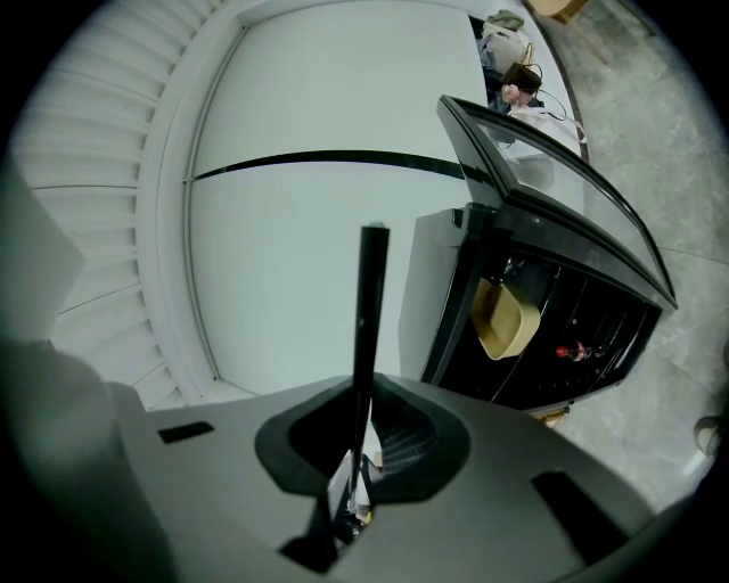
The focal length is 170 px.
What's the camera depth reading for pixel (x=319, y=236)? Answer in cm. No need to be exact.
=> 86 cm
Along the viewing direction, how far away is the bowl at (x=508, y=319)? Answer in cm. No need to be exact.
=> 26 cm
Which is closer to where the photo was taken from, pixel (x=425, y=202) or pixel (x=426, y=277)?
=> Pixel (x=426, y=277)
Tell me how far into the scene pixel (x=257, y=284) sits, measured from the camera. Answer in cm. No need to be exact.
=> 96 cm
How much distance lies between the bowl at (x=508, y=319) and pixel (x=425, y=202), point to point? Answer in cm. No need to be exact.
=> 71 cm
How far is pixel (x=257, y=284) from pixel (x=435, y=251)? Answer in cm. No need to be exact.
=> 107 cm
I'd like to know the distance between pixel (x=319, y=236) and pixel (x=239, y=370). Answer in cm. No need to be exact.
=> 135 cm
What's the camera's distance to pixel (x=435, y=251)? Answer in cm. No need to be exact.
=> 25 cm
